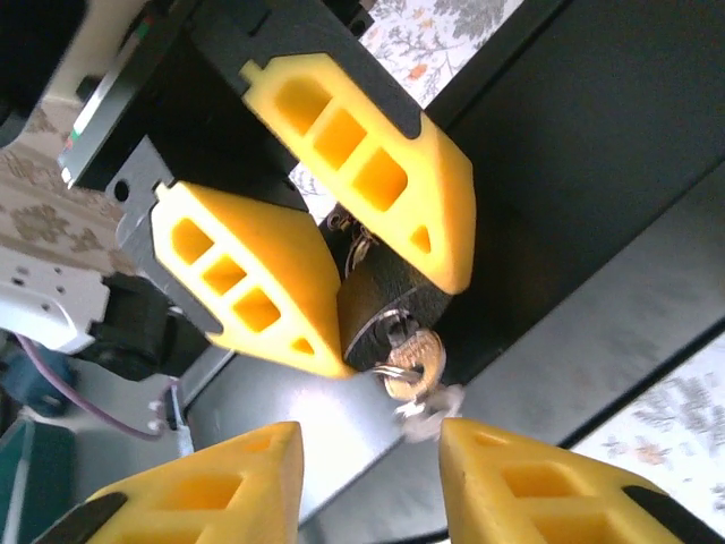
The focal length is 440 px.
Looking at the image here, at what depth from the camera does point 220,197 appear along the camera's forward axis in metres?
0.110

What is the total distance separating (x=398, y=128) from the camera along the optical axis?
9.0cm

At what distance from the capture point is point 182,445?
48.8 centimetres

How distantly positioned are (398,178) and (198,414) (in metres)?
0.137

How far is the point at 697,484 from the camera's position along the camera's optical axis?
0.211 meters

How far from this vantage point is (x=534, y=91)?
136mm

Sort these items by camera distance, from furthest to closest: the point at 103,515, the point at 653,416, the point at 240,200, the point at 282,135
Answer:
the point at 653,416 → the point at 240,200 → the point at 282,135 → the point at 103,515

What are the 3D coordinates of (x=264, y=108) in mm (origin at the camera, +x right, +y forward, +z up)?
(-22, 94, 35)

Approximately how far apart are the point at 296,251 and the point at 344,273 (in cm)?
2.0

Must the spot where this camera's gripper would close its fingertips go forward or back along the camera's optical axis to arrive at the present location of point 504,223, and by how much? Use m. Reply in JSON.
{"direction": "forward", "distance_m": 0.034}

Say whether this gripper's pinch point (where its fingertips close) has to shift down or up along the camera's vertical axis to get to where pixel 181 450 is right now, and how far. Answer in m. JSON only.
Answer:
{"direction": "down", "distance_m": 0.162}

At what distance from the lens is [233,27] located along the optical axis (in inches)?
3.61

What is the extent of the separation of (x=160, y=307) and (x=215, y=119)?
359 mm

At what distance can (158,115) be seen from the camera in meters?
0.109

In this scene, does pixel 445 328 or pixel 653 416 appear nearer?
pixel 445 328

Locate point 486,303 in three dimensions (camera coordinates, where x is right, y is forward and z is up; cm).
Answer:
(3.3, 12.2, -0.9)

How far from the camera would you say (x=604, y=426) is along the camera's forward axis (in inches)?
9.57

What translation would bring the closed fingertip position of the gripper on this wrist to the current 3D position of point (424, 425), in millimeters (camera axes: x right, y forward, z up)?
(11, 2, 3)

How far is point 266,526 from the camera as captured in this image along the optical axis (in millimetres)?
63

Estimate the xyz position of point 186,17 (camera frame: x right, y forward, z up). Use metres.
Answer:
(-0.039, 0.096, 0.056)

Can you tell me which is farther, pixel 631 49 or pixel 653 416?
pixel 653 416

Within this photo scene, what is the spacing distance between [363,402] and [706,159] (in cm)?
11.3

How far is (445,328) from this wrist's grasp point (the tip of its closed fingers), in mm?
44

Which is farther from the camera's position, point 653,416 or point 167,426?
point 167,426

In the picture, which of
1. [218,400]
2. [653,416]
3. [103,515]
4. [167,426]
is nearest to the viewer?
[103,515]

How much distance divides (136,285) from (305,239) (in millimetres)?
361

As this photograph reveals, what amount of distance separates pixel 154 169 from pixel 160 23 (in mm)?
32
